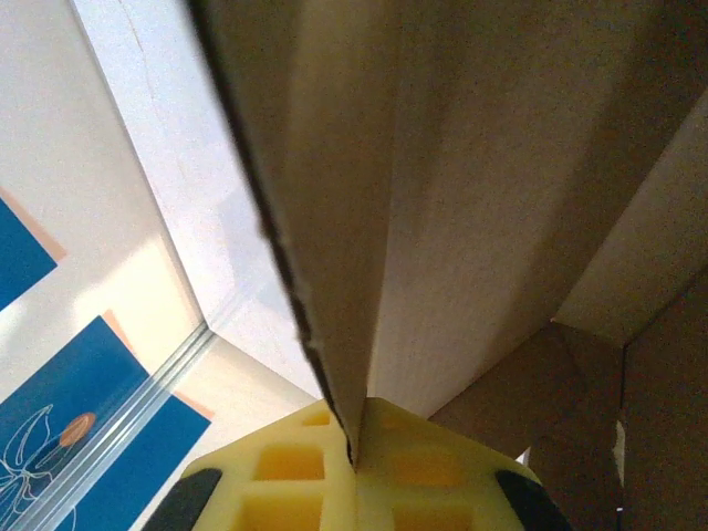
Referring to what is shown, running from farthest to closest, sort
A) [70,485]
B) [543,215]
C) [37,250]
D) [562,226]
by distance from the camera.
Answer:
[70,485] > [37,250] > [562,226] > [543,215]

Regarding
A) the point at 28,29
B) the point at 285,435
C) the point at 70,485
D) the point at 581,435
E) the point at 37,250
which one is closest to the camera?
the point at 285,435

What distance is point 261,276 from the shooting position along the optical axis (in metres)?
0.54

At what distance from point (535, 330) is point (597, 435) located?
0.228 feet

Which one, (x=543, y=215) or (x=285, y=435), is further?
(x=543, y=215)

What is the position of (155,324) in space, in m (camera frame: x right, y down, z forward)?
(-0.337, 0.101, 0.743)

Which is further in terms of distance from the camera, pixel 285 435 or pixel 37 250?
pixel 37 250

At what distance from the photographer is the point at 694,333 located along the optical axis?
20.4cm

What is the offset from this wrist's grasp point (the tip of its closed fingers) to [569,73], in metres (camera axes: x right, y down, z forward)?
(0.061, -0.089, 0.030)

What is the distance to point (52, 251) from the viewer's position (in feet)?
1.61

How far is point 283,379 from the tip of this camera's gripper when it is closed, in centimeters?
80.5

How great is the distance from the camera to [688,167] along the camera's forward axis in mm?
186

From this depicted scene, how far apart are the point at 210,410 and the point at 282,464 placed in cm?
82.8

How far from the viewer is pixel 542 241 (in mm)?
188

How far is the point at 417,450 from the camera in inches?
2.77

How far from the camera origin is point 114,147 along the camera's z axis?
0.49 meters

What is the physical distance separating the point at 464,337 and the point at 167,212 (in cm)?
47.0

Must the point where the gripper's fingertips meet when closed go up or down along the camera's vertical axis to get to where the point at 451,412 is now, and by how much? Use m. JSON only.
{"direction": "down", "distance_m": 0.050}

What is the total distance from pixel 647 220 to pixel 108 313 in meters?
0.65

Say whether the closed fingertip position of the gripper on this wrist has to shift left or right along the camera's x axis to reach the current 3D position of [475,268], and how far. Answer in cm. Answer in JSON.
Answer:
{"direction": "right", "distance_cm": 4.4}

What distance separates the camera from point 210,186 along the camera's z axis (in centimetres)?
44.6

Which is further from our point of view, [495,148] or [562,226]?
[562,226]

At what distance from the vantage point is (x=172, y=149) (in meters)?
0.43

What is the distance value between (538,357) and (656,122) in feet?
0.51

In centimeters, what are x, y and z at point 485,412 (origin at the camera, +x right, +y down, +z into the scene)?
(7.7, 8.5, 25.1)

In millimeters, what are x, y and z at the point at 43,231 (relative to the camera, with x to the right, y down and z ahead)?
(-335, -37, 467)

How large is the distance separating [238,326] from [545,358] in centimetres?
56.4
